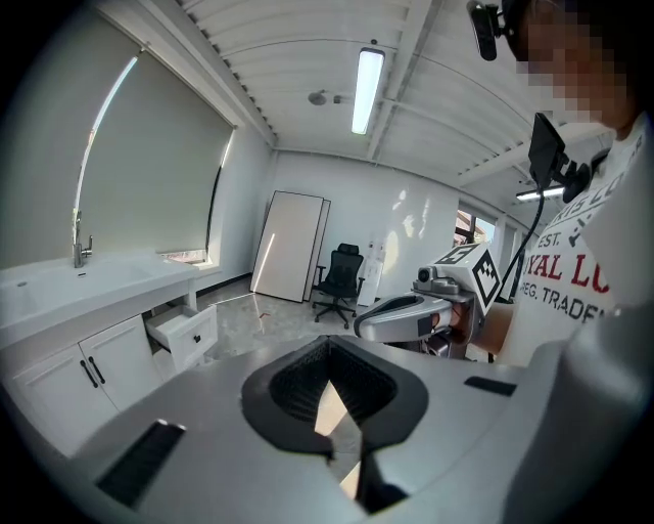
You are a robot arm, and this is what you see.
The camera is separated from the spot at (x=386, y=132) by 2.0 m.
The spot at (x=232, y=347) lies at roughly 1.2 m from the camera.
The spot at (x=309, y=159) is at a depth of 2.8 m.
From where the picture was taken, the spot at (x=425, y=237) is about 2.8 m away.
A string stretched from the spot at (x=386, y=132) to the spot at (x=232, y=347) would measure 3.5 m.
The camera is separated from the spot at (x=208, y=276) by 2.0 m.
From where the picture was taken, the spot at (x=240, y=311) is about 1.8 m away.
